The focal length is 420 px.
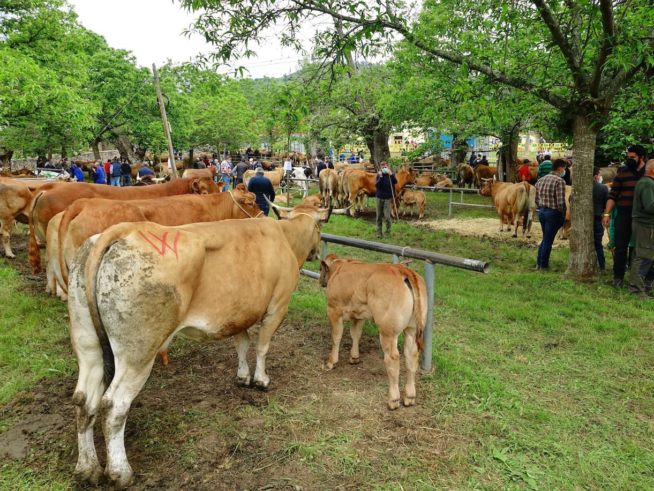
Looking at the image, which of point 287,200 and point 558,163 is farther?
point 287,200

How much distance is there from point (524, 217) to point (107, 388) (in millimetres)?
11269

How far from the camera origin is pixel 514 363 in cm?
459

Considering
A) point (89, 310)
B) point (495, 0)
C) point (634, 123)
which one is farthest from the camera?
point (634, 123)

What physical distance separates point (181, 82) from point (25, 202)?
2863 cm

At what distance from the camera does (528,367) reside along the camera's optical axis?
4.52 metres

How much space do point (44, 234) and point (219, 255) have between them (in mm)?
5259

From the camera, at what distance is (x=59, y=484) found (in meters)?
2.89

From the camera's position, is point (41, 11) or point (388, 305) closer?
point (388, 305)

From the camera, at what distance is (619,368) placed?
447 centimetres

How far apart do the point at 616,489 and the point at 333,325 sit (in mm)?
2620

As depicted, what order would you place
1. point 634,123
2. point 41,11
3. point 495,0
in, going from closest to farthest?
1. point 495,0
2. point 634,123
3. point 41,11

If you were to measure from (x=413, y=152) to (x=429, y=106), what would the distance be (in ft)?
38.7

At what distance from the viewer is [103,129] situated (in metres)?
26.3

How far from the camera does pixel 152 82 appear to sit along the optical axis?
27.1 meters

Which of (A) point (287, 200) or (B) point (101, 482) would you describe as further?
(A) point (287, 200)

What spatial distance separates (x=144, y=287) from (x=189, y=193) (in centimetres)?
528

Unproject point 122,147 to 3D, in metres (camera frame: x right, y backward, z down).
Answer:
(-15.06, -31.42, -7.25)

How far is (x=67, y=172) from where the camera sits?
21.2 metres

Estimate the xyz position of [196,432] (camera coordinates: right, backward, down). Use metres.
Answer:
(-1.06, -3.45, 1.52)

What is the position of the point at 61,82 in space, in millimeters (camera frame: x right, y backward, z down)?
(-9248, -14950, -5678)

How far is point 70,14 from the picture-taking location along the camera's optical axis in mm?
22870

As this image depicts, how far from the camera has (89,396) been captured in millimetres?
2940
